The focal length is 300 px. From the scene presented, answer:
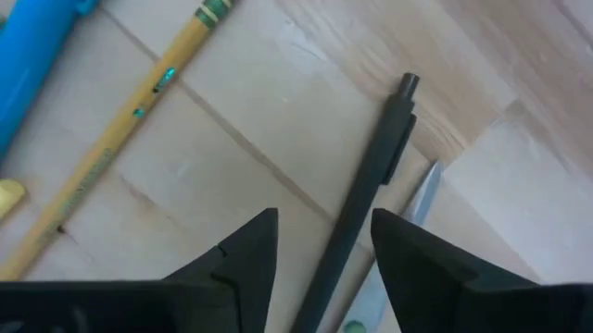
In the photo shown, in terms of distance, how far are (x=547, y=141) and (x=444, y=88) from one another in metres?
0.053

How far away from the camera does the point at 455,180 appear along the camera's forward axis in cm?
12.8

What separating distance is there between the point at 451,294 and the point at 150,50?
12.3 centimetres

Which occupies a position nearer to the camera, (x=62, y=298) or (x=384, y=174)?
(x=62, y=298)

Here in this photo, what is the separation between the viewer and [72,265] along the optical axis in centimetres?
12.4

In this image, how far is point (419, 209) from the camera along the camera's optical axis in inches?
5.09

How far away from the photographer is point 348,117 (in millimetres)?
121

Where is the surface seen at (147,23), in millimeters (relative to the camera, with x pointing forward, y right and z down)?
(111, -55, -54)

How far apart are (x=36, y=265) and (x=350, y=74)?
0.150 m

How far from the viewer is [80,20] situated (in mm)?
109

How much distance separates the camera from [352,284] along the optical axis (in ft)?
0.437

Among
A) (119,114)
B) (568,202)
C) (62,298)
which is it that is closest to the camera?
(62,298)

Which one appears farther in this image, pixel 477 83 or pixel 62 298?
pixel 477 83

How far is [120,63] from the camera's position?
0.369 feet

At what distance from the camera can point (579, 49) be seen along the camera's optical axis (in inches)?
4.83

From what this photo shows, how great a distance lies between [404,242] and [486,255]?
0.082 meters

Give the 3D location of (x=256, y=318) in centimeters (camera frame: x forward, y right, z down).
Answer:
(7.5, -1.0, 3.8)
